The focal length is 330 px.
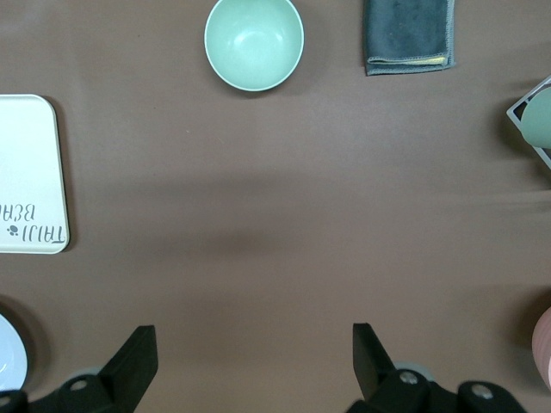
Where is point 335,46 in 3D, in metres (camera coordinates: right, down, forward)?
(0.085, -0.239, 0.489)

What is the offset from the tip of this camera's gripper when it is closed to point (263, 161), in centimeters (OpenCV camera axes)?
(-1.2, -13.3, 36.4)

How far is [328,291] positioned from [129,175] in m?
0.383

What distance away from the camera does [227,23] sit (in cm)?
46.8

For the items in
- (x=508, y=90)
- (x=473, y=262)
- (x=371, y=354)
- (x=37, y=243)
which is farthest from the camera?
(x=37, y=243)

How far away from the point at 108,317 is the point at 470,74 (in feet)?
2.355

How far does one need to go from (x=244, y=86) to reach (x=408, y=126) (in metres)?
0.251

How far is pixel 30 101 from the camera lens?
0.534 metres

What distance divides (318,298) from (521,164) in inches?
14.75

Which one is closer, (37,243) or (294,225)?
(294,225)

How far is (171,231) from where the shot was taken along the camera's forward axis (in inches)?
22.08

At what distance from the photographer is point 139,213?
0.560 metres

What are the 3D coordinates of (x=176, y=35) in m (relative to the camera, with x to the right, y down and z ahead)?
(-0.155, -0.263, 0.505)

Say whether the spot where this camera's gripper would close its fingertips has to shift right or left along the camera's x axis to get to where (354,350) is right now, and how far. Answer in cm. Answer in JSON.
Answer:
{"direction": "right", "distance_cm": 4.4}

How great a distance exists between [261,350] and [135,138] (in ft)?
1.378

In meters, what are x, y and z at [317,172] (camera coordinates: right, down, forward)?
(0.062, -0.056, 0.524)

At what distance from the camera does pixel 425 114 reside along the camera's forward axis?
1.627ft

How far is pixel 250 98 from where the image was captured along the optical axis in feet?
1.680

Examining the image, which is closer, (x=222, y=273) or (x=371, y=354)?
(x=371, y=354)

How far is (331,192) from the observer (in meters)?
0.528

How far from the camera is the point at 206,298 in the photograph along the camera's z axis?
1.893 feet

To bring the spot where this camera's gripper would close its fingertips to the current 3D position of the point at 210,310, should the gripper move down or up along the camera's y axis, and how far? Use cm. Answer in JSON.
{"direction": "down", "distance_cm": 11.9}

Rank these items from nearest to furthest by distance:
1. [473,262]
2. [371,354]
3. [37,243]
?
[371,354] < [473,262] < [37,243]

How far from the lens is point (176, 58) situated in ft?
1.675

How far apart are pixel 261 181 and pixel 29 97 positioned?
15.63 inches

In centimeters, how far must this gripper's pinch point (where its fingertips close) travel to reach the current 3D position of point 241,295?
42.0

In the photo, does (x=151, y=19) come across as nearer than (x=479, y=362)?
Yes
